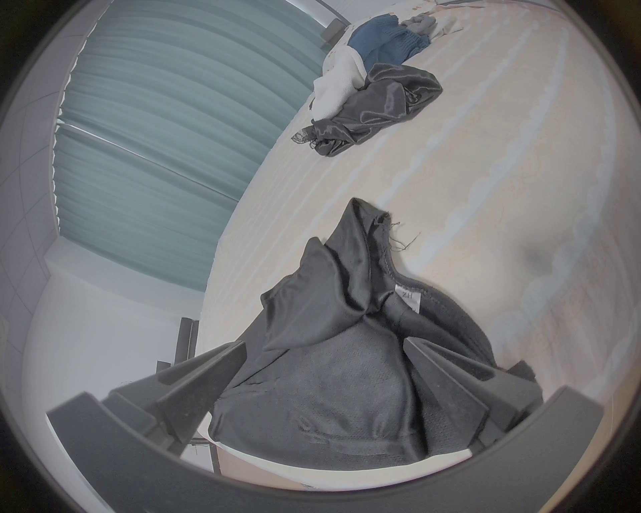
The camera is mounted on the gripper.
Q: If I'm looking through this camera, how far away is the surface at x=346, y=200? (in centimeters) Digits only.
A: 21.8
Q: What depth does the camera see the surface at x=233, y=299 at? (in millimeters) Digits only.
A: 464
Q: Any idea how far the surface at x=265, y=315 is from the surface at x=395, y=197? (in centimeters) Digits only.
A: 21.8
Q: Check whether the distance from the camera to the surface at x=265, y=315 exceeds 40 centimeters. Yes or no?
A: No.
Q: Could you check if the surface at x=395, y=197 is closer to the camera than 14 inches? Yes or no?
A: Yes.
